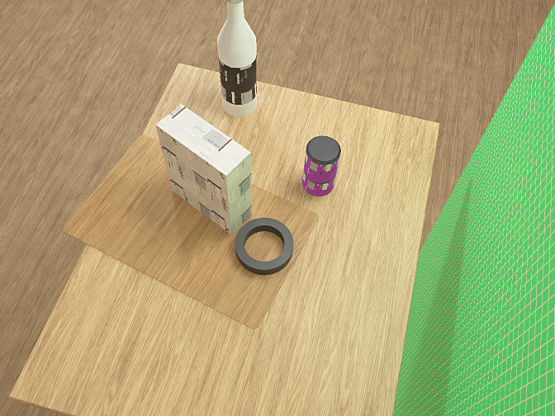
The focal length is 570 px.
Depth-wise, of pixel x=206, y=63 and the can at x=320, y=165, the nearer is the can at x=320, y=165.
The box at x=206, y=168 sits 0.948 m from the camera.
The estimated depth of pixel x=237, y=146 from the camera is 0.946 m.
Depth-wise, of pixel x=441, y=19 and pixel x=231, y=71, the nearer is pixel x=231, y=71.
